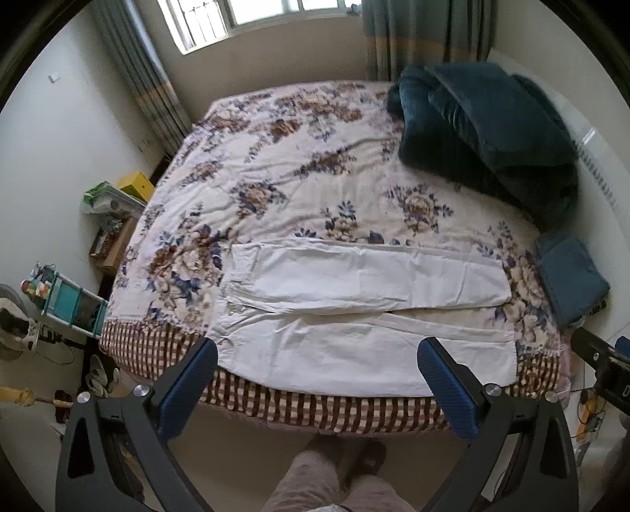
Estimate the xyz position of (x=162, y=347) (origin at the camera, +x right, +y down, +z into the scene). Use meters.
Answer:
(-0.415, 0.214, 0.576)

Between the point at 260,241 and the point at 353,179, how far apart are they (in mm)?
367

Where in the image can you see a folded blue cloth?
(571, 276)

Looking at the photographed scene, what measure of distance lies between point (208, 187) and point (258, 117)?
541 mm

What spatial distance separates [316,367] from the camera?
0.514m

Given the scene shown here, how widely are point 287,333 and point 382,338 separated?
0.721 ft

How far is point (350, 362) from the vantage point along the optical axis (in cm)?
51.5

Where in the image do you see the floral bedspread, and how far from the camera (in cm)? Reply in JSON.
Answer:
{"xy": [283, 169], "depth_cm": 82.9}

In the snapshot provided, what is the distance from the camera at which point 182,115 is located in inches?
70.35

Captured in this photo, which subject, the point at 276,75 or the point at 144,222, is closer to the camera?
the point at 144,222

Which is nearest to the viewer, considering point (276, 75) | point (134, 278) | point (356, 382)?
point (356, 382)

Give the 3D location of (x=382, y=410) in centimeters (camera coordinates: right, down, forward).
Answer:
(16.1, 30.4, 45.8)

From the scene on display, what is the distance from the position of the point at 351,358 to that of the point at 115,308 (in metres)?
0.805

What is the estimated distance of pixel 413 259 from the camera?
1.980 feet

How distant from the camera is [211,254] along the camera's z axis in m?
0.697

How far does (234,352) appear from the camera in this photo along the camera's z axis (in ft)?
1.748

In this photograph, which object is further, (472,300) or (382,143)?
(382,143)

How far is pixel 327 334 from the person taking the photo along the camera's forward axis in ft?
1.798

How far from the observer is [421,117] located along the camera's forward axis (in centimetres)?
64.6
